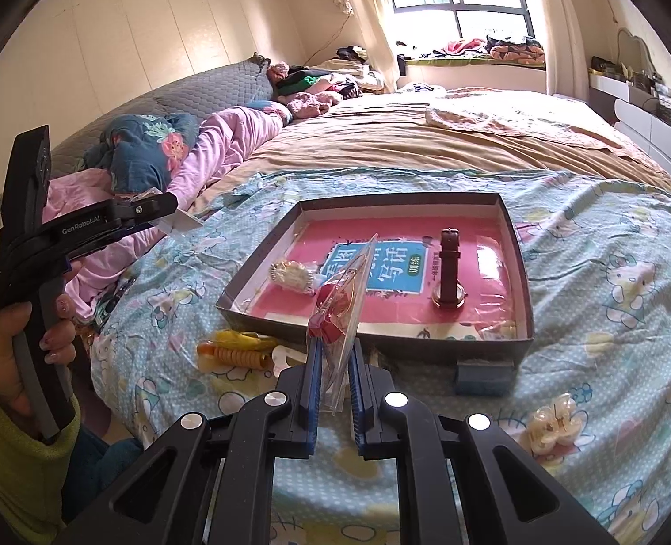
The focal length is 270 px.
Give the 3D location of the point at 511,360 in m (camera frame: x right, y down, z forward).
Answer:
(0.133, 0.065, 0.166)

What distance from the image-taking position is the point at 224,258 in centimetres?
43.5

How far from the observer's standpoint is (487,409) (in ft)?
0.530

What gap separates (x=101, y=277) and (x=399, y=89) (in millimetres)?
2604

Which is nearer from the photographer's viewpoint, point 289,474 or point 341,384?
point 341,384

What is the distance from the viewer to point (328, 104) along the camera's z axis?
137.0 cm

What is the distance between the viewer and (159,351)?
0.295 m

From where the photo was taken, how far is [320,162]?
2.211ft

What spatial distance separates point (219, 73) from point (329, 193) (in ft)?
6.076

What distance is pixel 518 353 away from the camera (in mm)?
164

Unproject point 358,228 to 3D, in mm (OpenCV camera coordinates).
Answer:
(32, -63, 384)

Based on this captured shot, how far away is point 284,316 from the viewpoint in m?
0.292

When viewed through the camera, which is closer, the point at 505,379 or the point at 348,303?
the point at 348,303

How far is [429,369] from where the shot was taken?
0.671ft

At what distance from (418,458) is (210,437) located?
2.16 inches

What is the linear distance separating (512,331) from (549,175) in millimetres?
354

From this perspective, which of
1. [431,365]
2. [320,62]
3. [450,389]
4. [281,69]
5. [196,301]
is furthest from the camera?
[320,62]

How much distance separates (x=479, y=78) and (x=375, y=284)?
2.803 meters

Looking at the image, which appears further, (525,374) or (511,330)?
(511,330)

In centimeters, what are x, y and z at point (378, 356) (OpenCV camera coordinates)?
(3.3, 6.5, 19.9)

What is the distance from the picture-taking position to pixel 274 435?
64 millimetres

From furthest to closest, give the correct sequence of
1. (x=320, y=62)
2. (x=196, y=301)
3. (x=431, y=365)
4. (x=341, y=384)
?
(x=320, y=62) > (x=196, y=301) > (x=431, y=365) > (x=341, y=384)

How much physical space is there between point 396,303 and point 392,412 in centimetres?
19.9
